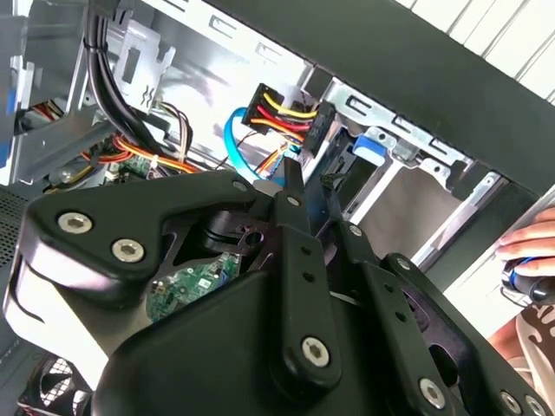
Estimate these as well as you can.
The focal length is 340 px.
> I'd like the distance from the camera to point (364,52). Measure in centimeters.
Roughly 14.4 cm.
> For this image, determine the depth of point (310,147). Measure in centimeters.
Roughly 15.3 cm.
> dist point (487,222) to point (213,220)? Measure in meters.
Roughly 0.149 m.
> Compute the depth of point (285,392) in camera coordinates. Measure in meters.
Roughly 0.060 m.
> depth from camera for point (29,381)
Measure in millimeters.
Roughly 323 mm.
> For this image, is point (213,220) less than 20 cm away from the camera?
Yes.
